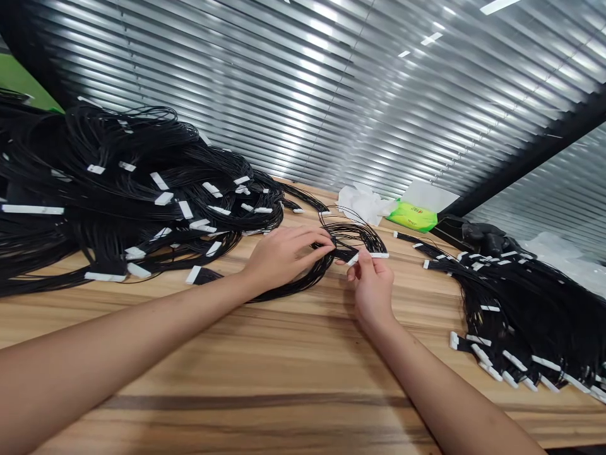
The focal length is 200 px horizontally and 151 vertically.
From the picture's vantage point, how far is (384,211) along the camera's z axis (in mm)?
533

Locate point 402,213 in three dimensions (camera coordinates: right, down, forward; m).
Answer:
(0.279, -0.052, 0.523)

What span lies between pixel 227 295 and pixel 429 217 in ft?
1.786

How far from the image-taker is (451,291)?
14.87 inches

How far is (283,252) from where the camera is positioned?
24.4 cm

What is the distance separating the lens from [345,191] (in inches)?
20.97

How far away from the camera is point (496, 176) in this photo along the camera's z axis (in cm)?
51.9

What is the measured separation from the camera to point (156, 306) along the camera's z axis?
0.204m

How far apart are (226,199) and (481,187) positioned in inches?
28.25

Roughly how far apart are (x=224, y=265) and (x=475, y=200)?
733 millimetres

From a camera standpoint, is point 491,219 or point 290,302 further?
point 491,219

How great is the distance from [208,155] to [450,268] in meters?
0.553

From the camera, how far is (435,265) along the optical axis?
0.417 m

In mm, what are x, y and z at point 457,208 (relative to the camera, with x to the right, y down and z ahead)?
(520, -86, 609)

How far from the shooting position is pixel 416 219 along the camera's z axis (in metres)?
0.524

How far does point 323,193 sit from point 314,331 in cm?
42.4

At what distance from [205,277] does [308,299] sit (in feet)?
0.468

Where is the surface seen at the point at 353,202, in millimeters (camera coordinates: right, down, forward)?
(134, -87, 505)

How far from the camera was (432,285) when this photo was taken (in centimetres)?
38.4
